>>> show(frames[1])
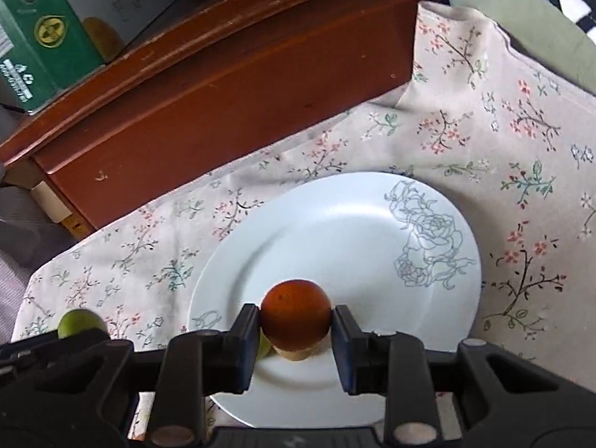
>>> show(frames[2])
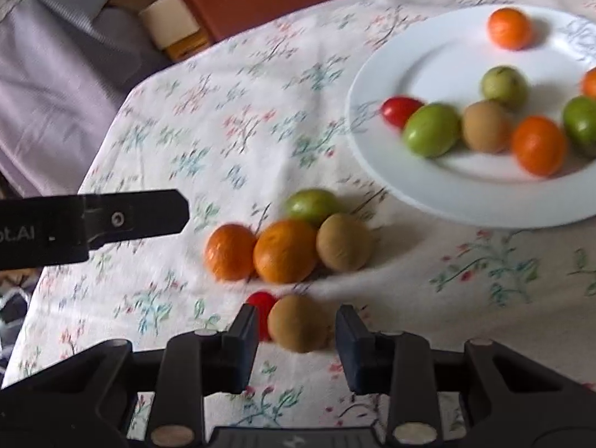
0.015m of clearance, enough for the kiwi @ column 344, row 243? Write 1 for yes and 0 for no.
0
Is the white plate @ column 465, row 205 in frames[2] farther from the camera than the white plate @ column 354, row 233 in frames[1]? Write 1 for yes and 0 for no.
0
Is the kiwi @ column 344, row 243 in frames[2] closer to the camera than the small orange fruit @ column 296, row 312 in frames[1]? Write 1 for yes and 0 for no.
0
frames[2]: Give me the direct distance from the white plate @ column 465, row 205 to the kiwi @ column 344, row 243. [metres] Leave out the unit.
0.062
